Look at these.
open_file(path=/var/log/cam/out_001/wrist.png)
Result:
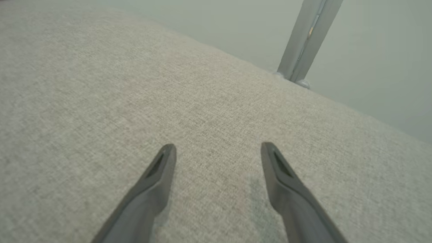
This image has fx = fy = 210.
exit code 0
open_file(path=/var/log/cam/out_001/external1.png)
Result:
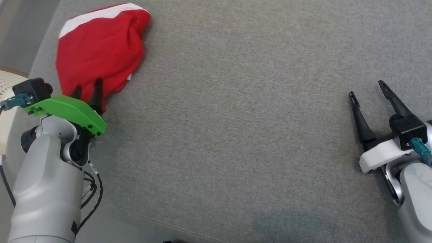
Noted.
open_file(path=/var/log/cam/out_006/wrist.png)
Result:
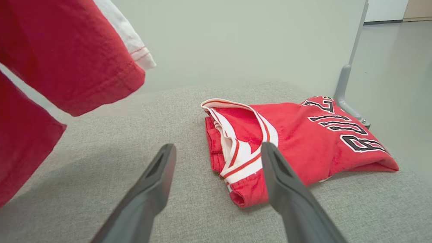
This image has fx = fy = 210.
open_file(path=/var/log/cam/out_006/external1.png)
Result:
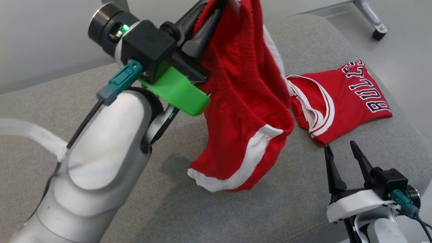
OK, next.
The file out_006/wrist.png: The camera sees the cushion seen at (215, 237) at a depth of 18.2 centimetres.
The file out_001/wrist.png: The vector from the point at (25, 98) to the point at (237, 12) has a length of 52.3 centimetres.
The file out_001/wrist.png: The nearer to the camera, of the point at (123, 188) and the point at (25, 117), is the point at (123, 188).
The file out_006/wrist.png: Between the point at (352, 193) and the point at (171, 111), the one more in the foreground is the point at (352, 193).
